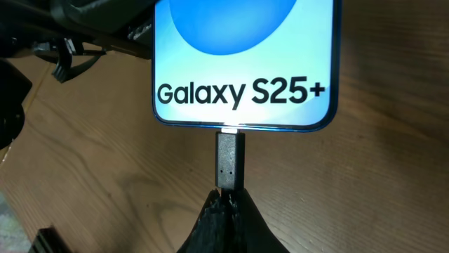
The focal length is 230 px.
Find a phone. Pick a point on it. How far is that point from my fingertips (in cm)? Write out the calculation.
Where the fingertips would meet: at (221, 209), depth: about 9.5 cm
Phone: at (245, 62), depth: about 8.2 cm
Forward = object depth - fingertip depth = 8.2 - 9.5 = -1.3 cm
Right of the fingertips: about 0.9 cm
Down from the fingertips: about -5.8 cm
Total distance = sqrt(forward^2 + right^2 + down^2) = sqrt((-1.3)^2 + 0.9^2 + (-5.8)^2) = 6.0 cm
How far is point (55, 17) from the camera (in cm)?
9.7
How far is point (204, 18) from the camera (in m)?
0.087
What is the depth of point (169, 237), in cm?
32.5
